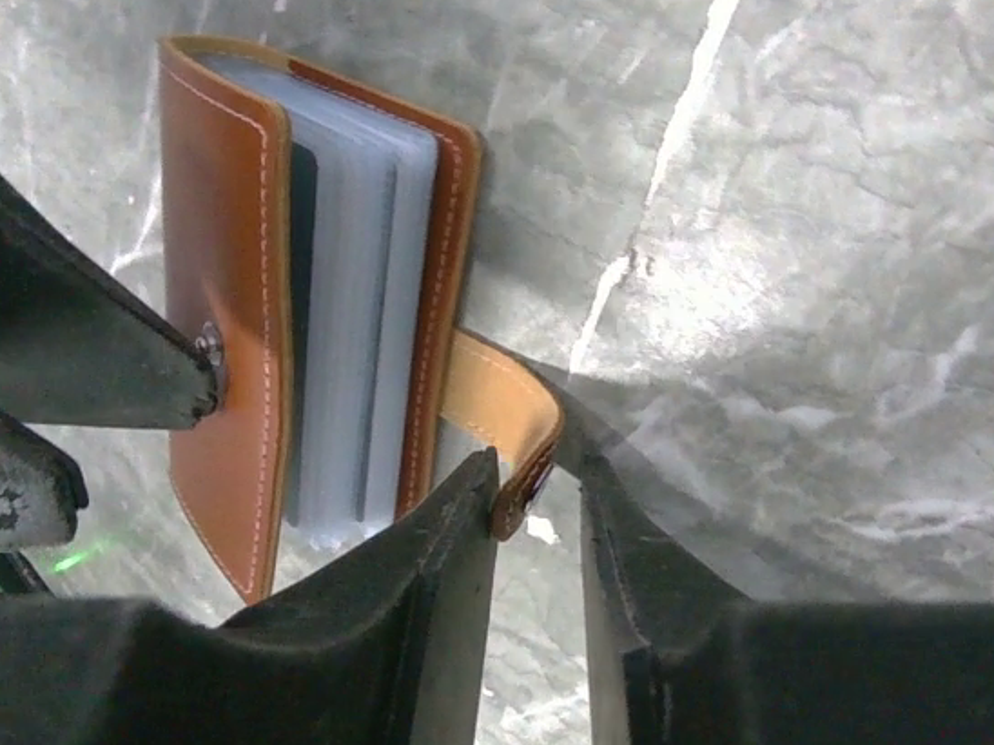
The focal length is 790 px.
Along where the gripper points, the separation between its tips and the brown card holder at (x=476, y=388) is 2.2 cm.
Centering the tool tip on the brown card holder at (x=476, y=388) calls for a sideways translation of 1.3 cm to the left.
